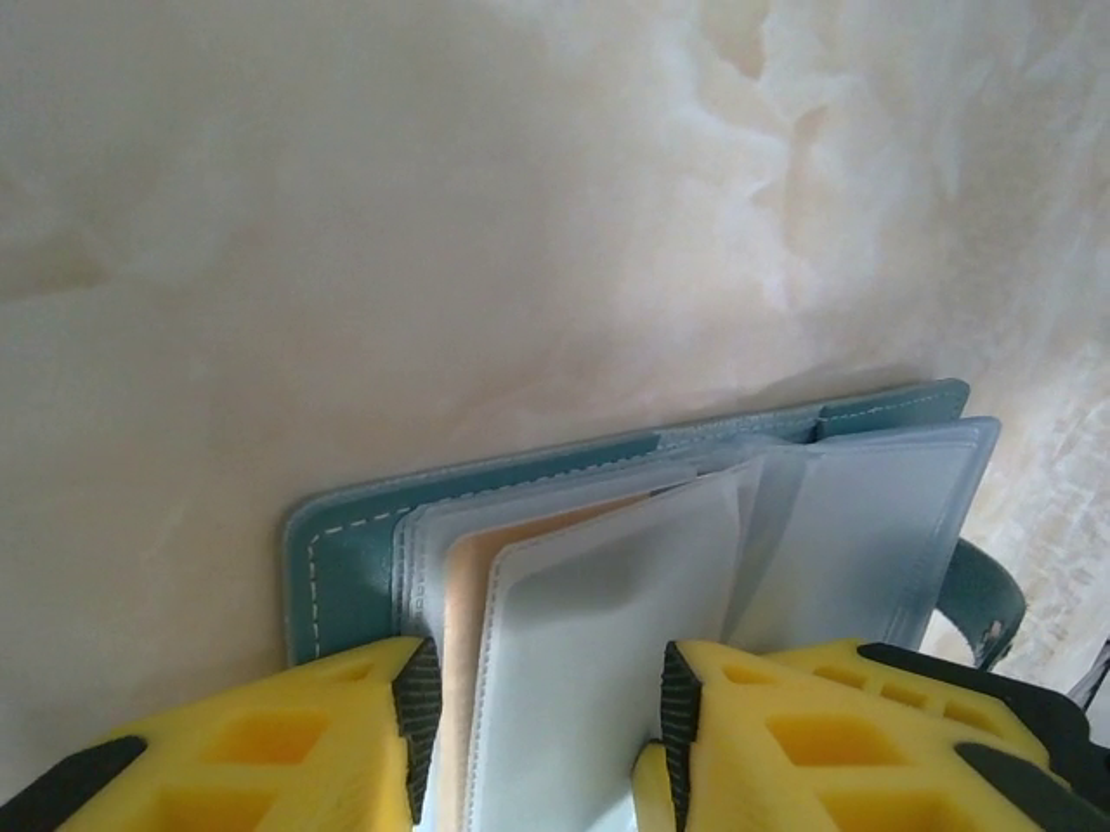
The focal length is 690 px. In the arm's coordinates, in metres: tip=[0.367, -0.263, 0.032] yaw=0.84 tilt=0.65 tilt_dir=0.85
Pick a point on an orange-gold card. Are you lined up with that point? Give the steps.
Orange-gold card: pixel (455, 607)
Where the gripper would land if it went straight down: (525, 646)
Error right in the image ≈ -0.010 m
Error up in the image ≈ 0.011 m
Image right, in the arm's axes = (cos(yaw), sin(yaw)) = (cos(0.84), sin(0.84)) = (0.667, 0.745)
Image up, in the arm's axes = (-sin(yaw), cos(yaw)) = (-0.745, 0.667)
Move = error right · image right + error up · image up = -0.010 · (0.667, 0.745) + 0.011 · (-0.745, 0.667) = (-0.015, 0.000) m
New position = tip + move = (0.367, -0.263) + (-0.015, 0.000) = (0.352, -0.263) m
Length of the move = √((-0.015)² + 0.000²) = 0.015 m
Lined up (within 0.02 m)? 0.015 < 0.02, so yes
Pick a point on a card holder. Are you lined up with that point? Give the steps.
Card holder: pixel (356, 529)
Where the gripper would land if it went straight down: (525, 646)
Error right in the image ≈ -0.020 m
Error up in the image ≈ 0.025 m
Image right, in the arm's axes = (cos(yaw), sin(yaw)) = (cos(0.84), sin(0.84)) = (0.667, 0.745)
Image up, in the arm's axes = (-sin(yaw), cos(yaw)) = (-0.745, 0.667)
Move = error right · image right + error up · image up = -0.020 · (0.667, 0.745) + 0.025 · (-0.745, 0.667) = (-0.032, 0.002) m
New position = tip + move = (0.367, -0.263) + (-0.032, 0.002) = (0.335, -0.261) m
Length of the move = √((-0.032)² + 0.002²) = 0.032 m
Lined up (within 0.02 m)? 0.032 ≥ 0.02, so no
